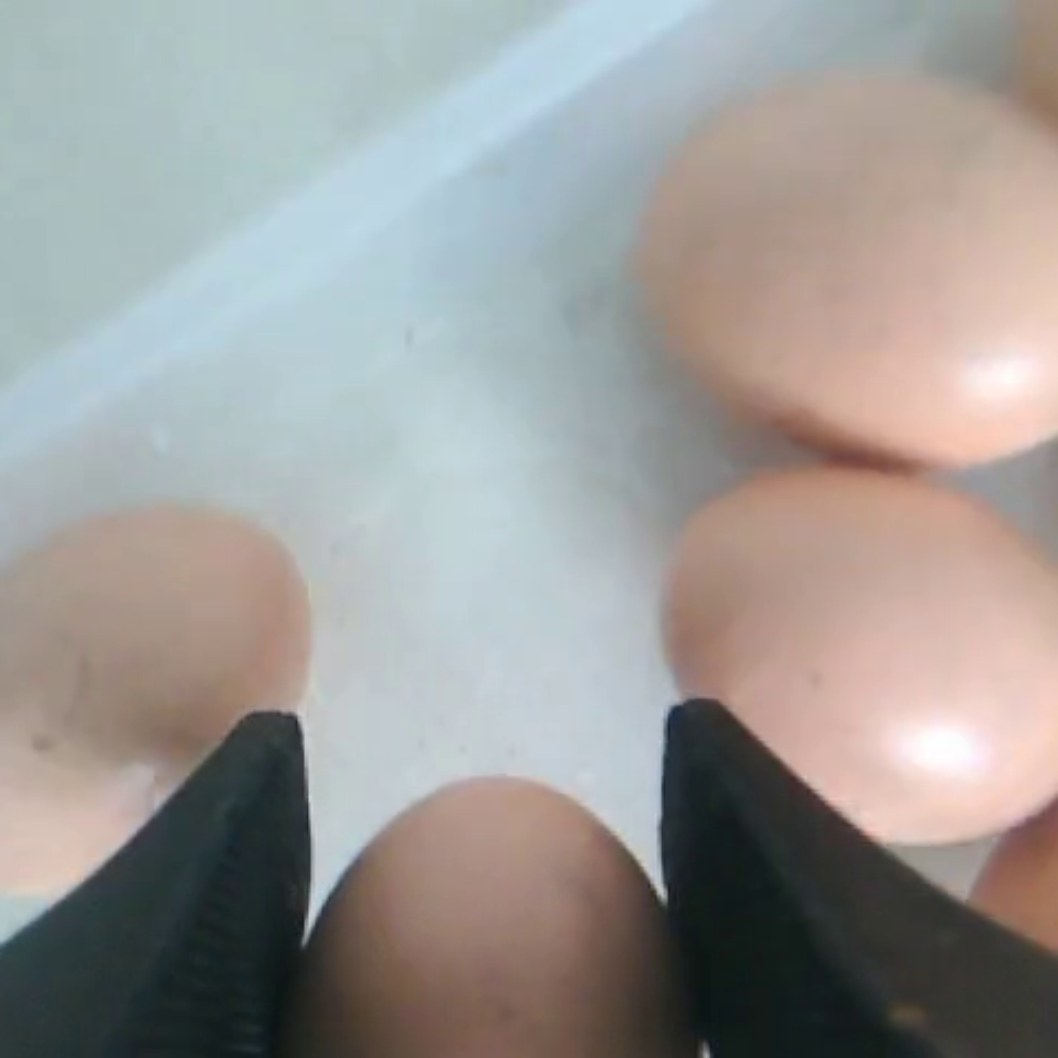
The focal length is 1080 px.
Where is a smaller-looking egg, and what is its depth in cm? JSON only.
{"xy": [499, 926], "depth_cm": 8.0}
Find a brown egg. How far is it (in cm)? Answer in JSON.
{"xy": [106, 660], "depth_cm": 12.6}
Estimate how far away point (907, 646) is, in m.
0.120
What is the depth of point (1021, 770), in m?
0.122
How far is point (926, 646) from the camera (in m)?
0.120
